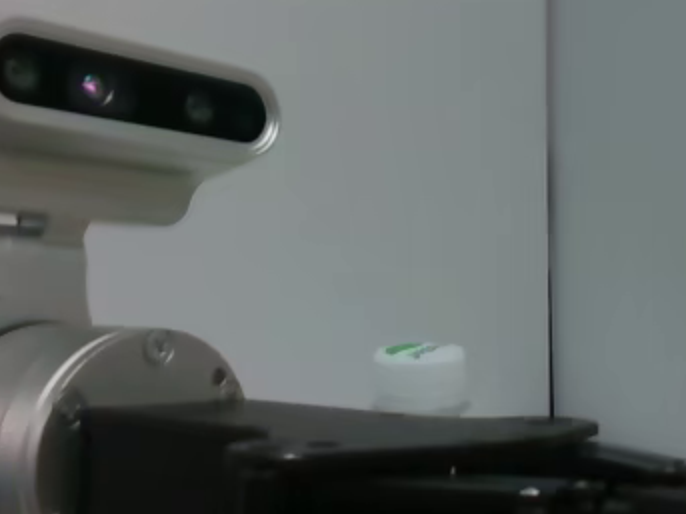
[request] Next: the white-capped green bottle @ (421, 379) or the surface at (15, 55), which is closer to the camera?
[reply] Going with the surface at (15, 55).
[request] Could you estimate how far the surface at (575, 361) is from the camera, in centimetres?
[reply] 88.8 cm or so.
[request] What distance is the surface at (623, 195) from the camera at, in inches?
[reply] Around 31.7 in.
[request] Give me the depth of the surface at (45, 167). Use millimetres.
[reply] 284 mm from the camera.
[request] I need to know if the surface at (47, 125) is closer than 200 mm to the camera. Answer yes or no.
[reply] No.
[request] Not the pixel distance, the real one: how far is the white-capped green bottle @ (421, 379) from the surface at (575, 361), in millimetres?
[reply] About 527 mm apart.
